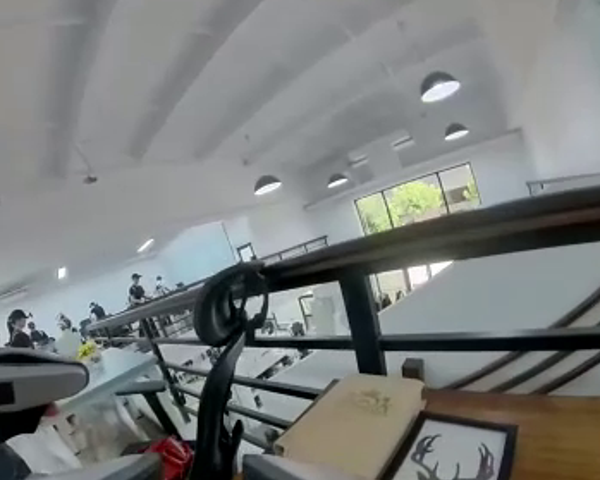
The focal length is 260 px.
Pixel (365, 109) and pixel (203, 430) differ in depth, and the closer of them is pixel (203, 430).
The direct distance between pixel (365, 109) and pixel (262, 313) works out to 586 cm.
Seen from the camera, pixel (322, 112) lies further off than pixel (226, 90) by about 139 cm.
